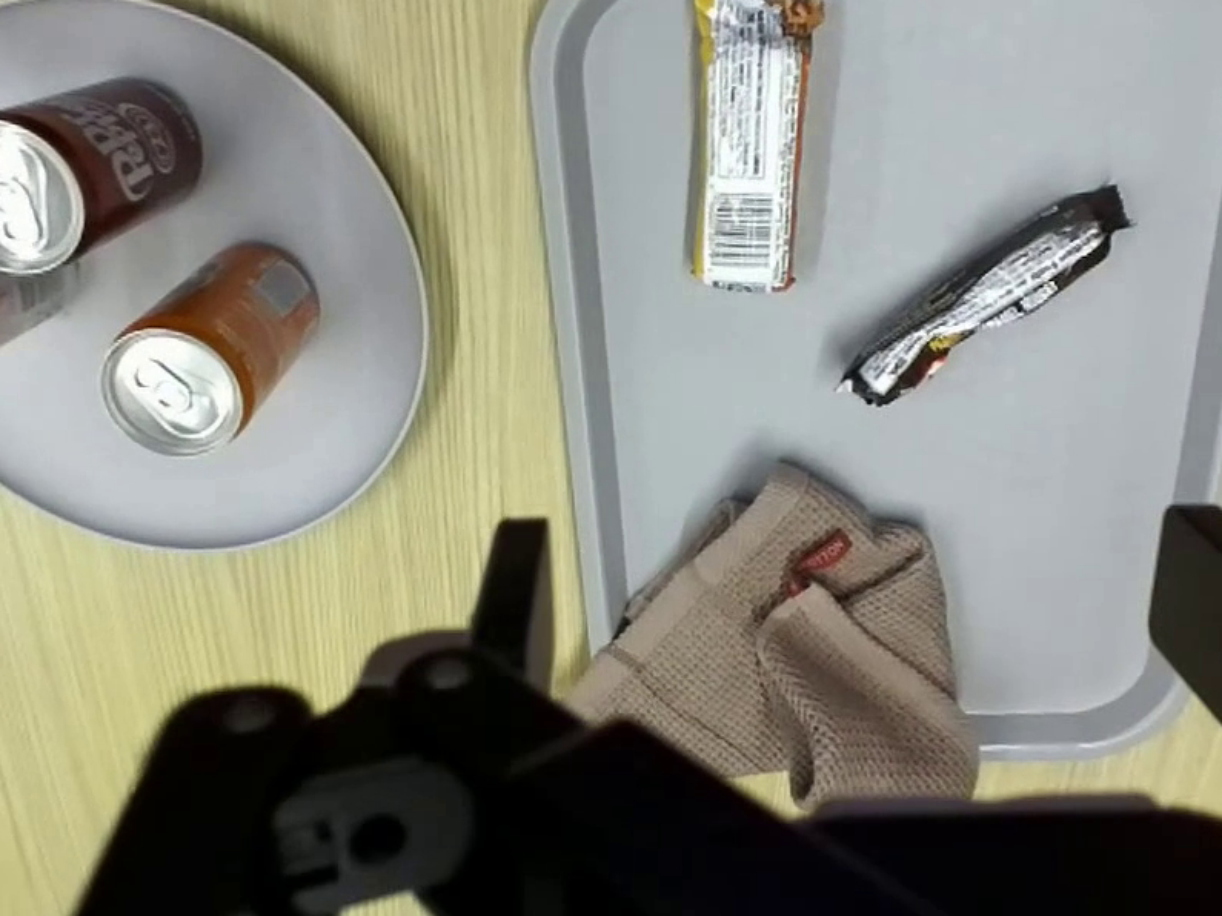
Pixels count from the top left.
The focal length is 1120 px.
If you measured from the camera, would the crumpled brown cloth or the orange can at pixel <251, 312> be closer?
the orange can

I need the width of the crumpled brown cloth. Measure in cm.
approx. 16.2 cm

Tell me the distance between the grey tray at pixel <1065, 535> and the crumpled brown cloth at pixel <787, 641>. Measure in cm.
approx. 14.6 cm

Depth comparison between the dark red can at pixel <140, 151> and the round grey plate: which is farther?
the round grey plate

